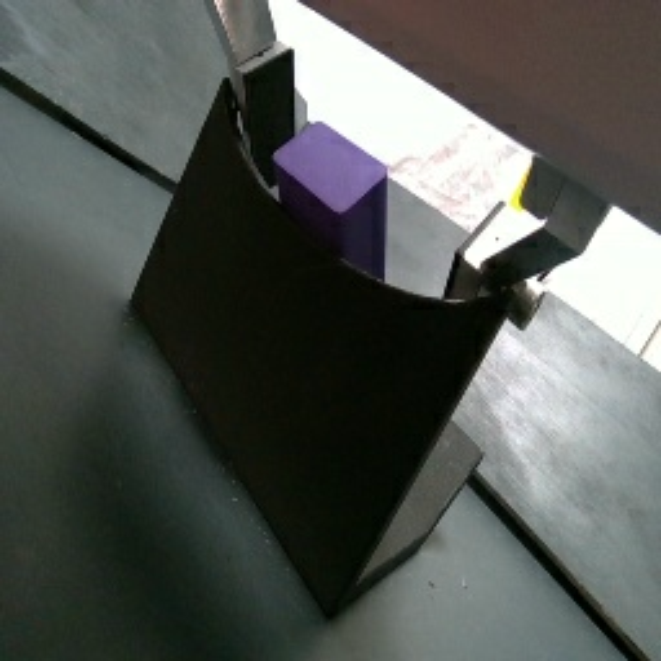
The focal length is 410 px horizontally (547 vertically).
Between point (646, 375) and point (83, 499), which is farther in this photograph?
point (646, 375)

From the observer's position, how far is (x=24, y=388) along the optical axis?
0.09 metres

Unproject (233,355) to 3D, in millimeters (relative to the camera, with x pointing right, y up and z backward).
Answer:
(-29, -5, -130)

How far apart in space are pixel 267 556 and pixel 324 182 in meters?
0.08

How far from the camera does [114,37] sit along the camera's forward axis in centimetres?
33.8

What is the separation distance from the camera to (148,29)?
1.207 ft

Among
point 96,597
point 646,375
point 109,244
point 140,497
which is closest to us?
point 96,597

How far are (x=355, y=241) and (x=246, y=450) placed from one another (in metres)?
0.06

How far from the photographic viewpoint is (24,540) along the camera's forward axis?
0.07 meters

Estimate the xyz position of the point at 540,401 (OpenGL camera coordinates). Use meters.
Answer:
(0.181, -0.043, -0.334)

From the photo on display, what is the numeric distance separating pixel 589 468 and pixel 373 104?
48.6cm

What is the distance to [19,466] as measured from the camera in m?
0.08

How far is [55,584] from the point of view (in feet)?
0.21

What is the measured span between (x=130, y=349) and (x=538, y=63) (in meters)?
0.13

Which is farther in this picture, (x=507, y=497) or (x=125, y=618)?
(x=507, y=497)

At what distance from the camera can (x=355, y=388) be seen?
107 millimetres

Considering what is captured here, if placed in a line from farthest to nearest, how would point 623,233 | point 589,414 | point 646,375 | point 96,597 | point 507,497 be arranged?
point 623,233, point 646,375, point 589,414, point 507,497, point 96,597

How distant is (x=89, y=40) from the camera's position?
318 millimetres

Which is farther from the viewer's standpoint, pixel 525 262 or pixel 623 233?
pixel 623 233

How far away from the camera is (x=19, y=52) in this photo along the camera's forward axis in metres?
0.28

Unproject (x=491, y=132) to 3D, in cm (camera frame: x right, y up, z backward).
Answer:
(22.9, 20.4, -54.5)

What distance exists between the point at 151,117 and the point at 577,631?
16.63 inches

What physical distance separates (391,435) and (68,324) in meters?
0.10
